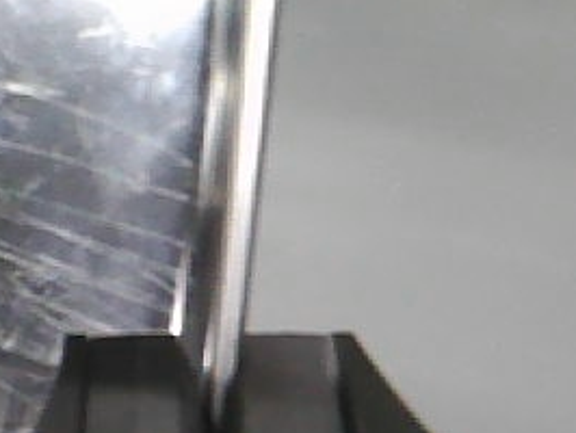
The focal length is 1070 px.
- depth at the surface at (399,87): 7 feet
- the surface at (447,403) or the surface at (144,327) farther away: The surface at (447,403)
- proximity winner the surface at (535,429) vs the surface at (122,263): The surface at (122,263)
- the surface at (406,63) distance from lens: 7 feet
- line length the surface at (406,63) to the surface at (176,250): 6 feet
